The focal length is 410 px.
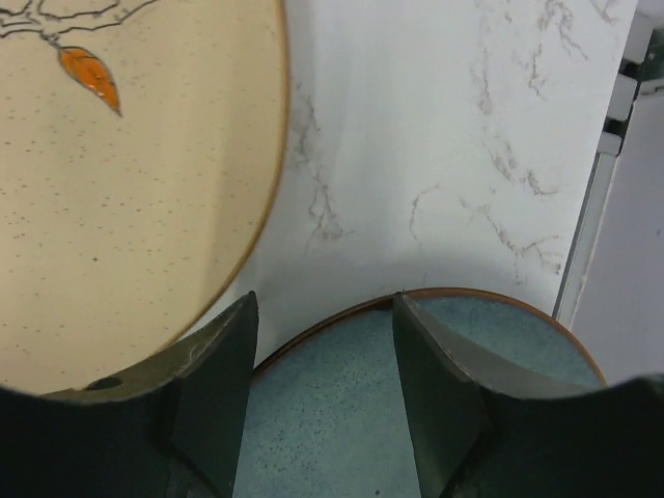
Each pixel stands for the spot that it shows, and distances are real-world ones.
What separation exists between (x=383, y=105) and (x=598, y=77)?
0.110m

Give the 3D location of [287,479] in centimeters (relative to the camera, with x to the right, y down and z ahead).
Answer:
(-1.7, 9.4, 16.4)

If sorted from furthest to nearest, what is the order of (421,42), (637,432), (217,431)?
(421,42) → (217,431) → (637,432)

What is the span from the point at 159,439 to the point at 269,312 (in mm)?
96

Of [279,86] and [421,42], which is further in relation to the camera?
[421,42]

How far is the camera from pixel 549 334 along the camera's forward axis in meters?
0.177

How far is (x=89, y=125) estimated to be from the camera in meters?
0.120

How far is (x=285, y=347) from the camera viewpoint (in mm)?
159

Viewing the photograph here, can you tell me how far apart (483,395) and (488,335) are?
120mm

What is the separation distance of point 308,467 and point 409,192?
12.1 cm

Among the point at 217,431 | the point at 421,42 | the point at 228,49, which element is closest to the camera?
the point at 217,431

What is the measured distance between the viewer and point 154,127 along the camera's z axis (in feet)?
0.408

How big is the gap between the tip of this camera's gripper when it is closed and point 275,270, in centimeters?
2.5

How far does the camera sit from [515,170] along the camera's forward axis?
0.598 feet

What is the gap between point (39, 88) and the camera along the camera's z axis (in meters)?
0.116

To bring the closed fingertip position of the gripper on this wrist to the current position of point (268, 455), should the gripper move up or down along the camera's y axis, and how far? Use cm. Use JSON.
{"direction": "down", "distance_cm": 6.1}

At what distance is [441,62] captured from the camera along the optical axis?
0.161m

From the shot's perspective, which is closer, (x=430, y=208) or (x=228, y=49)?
(x=228, y=49)

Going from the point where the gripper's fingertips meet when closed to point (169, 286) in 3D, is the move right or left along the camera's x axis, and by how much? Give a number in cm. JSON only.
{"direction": "left", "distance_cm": 4.8}

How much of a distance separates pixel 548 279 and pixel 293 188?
0.452ft

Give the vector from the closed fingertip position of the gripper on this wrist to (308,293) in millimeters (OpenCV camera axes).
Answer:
(-7, -3, 15)

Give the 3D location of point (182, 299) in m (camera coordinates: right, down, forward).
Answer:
(-0.046, 0.015, 0.126)

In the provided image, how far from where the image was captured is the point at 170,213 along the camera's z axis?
128mm

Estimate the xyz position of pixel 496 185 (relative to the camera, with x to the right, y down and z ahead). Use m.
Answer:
(0.074, -0.029, 0.181)

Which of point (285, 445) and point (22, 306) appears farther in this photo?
point (285, 445)

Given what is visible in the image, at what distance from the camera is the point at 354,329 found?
16.3 centimetres
